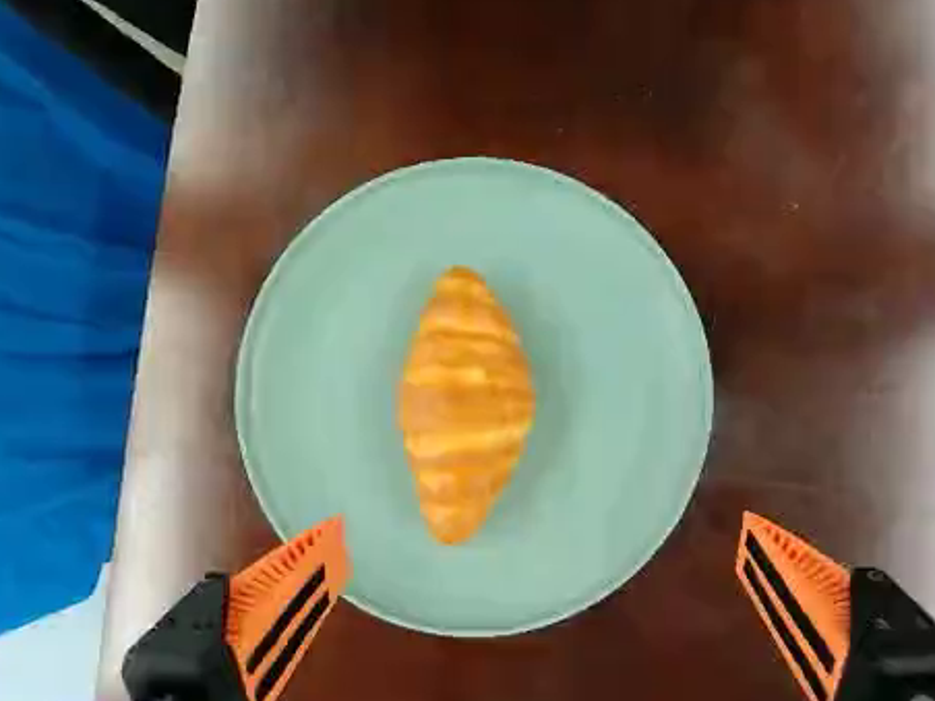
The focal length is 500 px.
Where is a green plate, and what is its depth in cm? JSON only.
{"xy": [598, 305], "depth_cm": 27.2}
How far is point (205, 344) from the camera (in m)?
0.288
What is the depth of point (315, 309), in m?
0.276
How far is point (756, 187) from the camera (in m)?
0.278
